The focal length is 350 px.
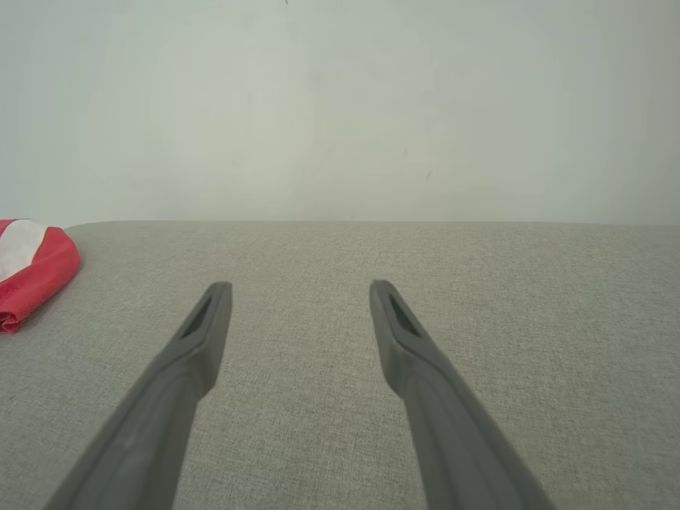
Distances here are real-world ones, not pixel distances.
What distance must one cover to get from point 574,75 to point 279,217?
1.461ft

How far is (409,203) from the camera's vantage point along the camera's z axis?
53.7 centimetres

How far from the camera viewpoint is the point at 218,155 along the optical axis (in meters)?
0.569

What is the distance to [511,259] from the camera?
29.5 centimetres

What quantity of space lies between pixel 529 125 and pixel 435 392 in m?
0.470

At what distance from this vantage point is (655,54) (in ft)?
1.240

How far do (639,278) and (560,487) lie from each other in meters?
0.185

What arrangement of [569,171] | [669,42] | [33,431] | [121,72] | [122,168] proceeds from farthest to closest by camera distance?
1. [122,168]
2. [121,72]
3. [569,171]
4. [669,42]
5. [33,431]

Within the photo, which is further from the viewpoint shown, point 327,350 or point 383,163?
point 383,163

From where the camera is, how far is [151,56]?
50.8cm

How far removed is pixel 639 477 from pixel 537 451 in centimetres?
4.0

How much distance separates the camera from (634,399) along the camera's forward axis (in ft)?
0.587

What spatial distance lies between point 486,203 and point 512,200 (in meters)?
0.033

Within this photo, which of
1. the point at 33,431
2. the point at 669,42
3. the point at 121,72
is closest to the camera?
the point at 33,431

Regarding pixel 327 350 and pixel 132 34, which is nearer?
pixel 327 350

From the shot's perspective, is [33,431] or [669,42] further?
[669,42]

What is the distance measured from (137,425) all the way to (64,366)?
0.240 metres

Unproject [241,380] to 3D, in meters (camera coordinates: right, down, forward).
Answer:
(-0.060, 0.076, 0.207)

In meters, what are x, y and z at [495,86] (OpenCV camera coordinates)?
(0.189, -0.205, 0.431)

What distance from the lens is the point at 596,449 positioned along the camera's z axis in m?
0.161

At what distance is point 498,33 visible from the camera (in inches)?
15.84

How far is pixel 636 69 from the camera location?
39.0 centimetres

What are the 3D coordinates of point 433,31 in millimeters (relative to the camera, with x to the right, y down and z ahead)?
(112, -266, 415)
